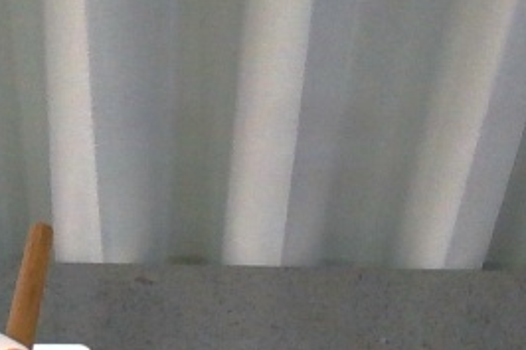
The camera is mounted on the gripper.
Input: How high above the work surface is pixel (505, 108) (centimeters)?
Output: 14.7 cm.
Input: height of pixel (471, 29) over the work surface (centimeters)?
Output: 20.4 cm.
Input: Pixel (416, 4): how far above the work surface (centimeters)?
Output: 21.7 cm.
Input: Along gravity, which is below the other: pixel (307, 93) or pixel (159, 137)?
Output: Pixel (159, 137).
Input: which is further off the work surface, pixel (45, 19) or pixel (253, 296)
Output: Pixel (45, 19).
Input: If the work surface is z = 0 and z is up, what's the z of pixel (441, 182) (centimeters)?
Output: 7.9 cm.
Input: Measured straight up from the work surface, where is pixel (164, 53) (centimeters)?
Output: 17.5 cm.
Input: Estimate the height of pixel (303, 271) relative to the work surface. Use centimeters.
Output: 0.0 cm.
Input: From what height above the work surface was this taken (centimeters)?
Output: 35.2 cm.
